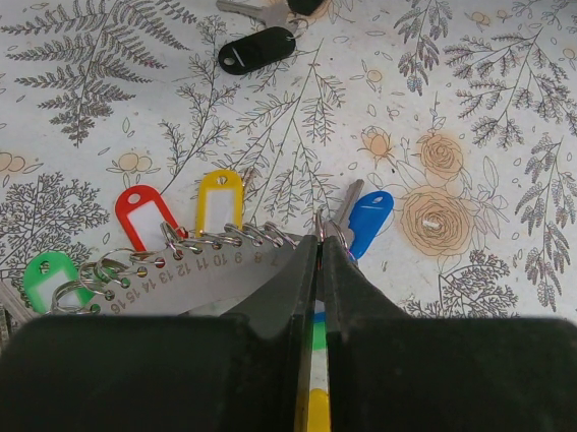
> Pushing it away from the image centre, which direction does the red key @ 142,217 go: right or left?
left
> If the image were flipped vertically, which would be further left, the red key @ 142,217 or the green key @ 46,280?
the green key
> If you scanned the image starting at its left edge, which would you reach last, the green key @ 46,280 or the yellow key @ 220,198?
the yellow key
